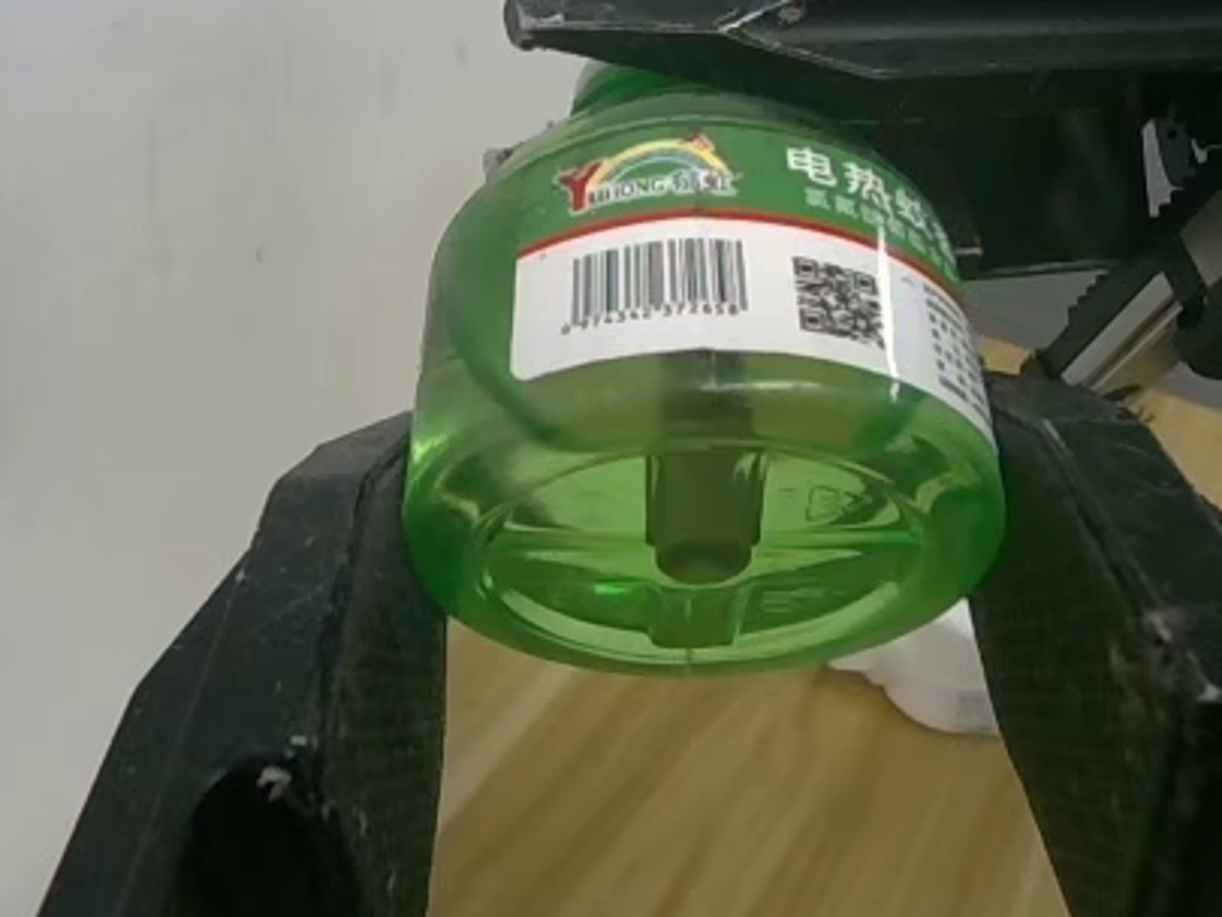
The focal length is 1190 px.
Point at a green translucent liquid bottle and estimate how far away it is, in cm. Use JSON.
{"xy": [713, 426], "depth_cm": 7.5}
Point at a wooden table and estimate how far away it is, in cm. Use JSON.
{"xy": [746, 828], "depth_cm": 33.6}
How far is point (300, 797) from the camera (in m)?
0.062
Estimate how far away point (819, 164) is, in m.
0.086
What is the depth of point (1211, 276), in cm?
11.5
